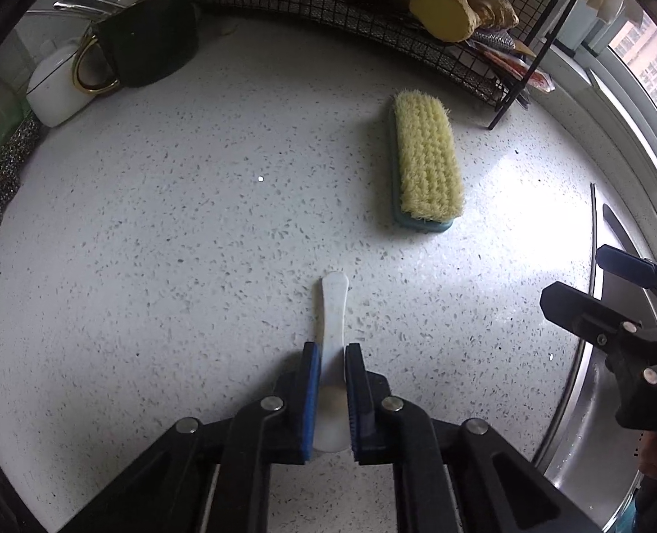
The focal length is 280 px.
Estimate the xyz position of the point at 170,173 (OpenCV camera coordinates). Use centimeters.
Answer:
(-9.5, -5.7, 14.0)

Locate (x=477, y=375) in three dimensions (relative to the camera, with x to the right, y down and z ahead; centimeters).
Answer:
(8.2, 5.9, 12.7)

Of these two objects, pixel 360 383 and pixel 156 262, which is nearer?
pixel 360 383

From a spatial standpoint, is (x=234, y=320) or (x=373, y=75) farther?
(x=373, y=75)

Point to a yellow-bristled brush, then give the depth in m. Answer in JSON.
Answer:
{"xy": [425, 161], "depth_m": 0.132}

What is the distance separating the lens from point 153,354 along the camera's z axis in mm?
113

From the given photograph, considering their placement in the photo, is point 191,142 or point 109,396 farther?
point 191,142

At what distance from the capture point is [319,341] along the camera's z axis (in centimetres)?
12.4

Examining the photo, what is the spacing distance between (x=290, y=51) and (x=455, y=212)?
0.193 metres

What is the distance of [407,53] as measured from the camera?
0.554 ft

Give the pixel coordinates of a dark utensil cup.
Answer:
[151, 44]

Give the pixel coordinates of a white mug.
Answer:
(56, 89)

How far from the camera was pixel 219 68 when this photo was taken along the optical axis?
17.1cm

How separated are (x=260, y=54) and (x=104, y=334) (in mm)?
239

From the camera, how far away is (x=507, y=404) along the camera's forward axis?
123mm

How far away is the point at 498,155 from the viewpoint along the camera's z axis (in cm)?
17.4

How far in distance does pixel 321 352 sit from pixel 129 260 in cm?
11.6

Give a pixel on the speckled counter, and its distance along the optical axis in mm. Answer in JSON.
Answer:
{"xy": [155, 255], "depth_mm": 126}

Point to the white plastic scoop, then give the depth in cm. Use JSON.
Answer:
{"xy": [332, 332], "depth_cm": 12.4}

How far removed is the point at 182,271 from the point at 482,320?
0.164 meters

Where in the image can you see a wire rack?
(416, 30)

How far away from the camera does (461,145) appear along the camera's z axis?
0.170m

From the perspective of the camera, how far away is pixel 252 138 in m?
0.151
